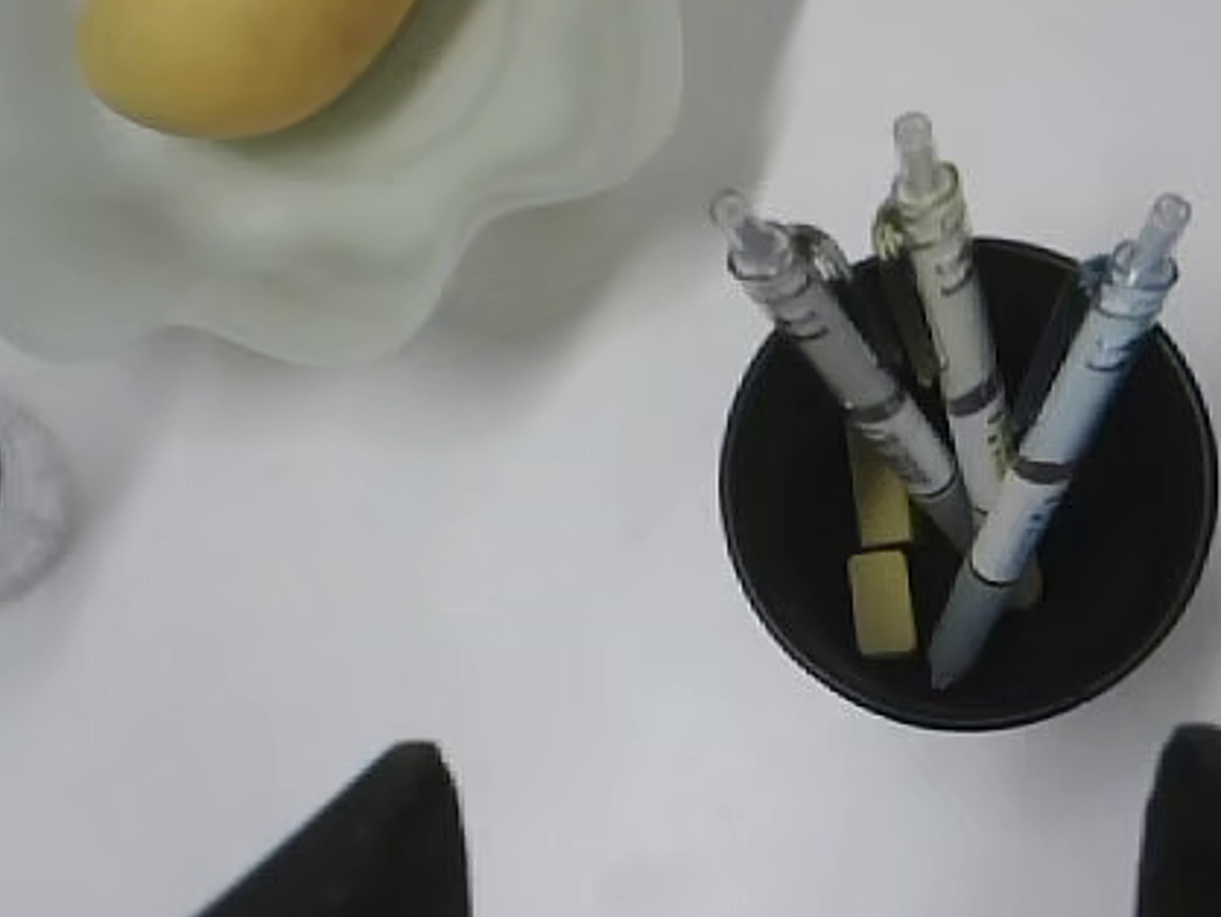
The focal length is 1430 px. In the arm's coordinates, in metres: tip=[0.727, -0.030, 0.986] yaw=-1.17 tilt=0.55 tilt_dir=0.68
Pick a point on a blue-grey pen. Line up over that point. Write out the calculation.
Blue-grey pen: pixel (1143, 273)
Spot straight below the gripper: (940, 746)
Gap right in the image ≈ 0.038 m
Gap up in the image ≈ 0.076 m
Image right, in the arm's axes = (cos(yaw), sin(yaw)) = (cos(-1.17), sin(-1.17)) = (0.390, -0.921)
Image up, in the arm's axes = (-sin(yaw), cos(yaw)) = (0.921, 0.390)
Move = gap right * image right + gap up * image up = 0.038 * (0.390, -0.921) + 0.076 * (0.921, 0.390) = (0.085, -0.005) m
Target = tip + move = (0.727, -0.030) + (0.085, -0.005) = (0.812, -0.035) m
Distance to move = sqrt(0.085^2 + (-0.005)^2) = 0.085 m
Already lined up (within 0.02 m)? 0.085 >= 0.02, so no
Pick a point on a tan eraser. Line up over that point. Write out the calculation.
Tan eraser: pixel (877, 573)
Spot straight below the gripper: (940, 746)
Gap right in the image ≈ -0.011 m
Gap up in the image ≈ 0.037 m
Image right, in the arm's axes = (cos(yaw), sin(yaw)) = (cos(-1.17), sin(-1.17)) = (0.390, -0.921)
Image up, in the arm's axes = (-sin(yaw), cos(yaw)) = (0.921, 0.390)
Move = gap right * image right + gap up * image up = -0.011 * (0.390, -0.921) + 0.037 * (0.921, 0.390) = (0.030, 0.025) m
Target = tip + move = (0.727, -0.030) + (0.030, 0.025) = (0.757, -0.005) m
Distance to move = sqrt(0.030^2 + 0.025^2) = 0.039 m
Already lined up (within 0.02 m)? 0.039 >= 0.02, so no
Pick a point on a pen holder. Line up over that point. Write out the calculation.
Pen holder: pixel (1128, 535)
Spot straight below the gripper: (940, 746)
Gap right in the image ≈ 0.040 m
Gap up in the image ≈ 0.043 m
Image right, in the arm's axes = (cos(yaw), sin(yaw)) = (cos(-1.17), sin(-1.17)) = (0.390, -0.921)
Image up, in the arm's axes = (-sin(yaw), cos(yaw)) = (0.921, 0.390)
Move = gap right * image right + gap up * image up = 0.040 * (0.390, -0.921) + 0.043 * (0.921, 0.390) = (0.055, -0.020) m
Target = tip + move = (0.727, -0.030) + (0.055, -0.020) = (0.782, -0.050) m
Distance to move = sqrt(0.055^2 + (-0.020)^2) = 0.059 m
Already lined up (within 0.02 m)? 0.059 >= 0.02, so no
